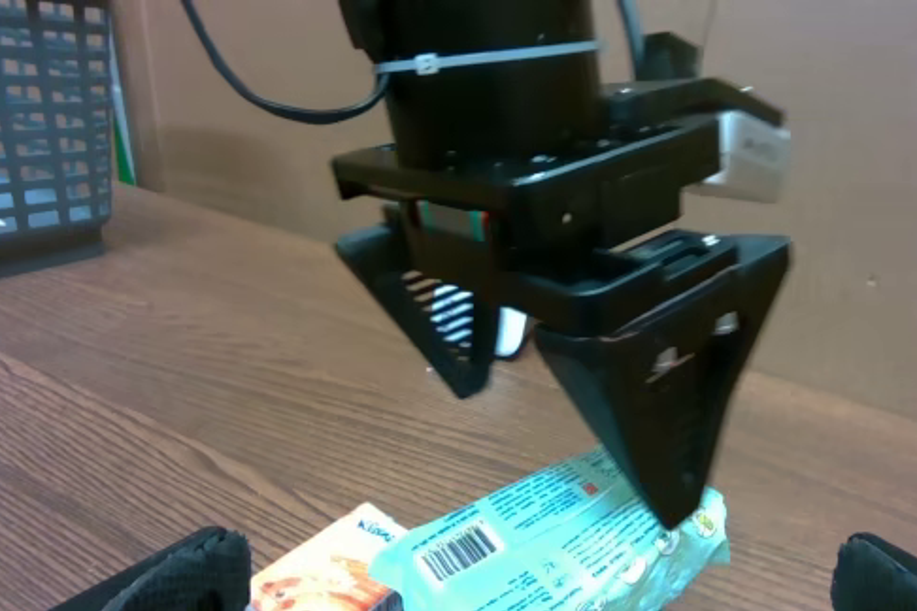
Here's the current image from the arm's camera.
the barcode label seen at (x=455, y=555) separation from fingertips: 10.5 cm
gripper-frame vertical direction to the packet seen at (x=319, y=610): down
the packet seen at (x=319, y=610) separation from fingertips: 21.7 cm
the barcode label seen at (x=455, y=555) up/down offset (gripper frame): down: 7.0 cm
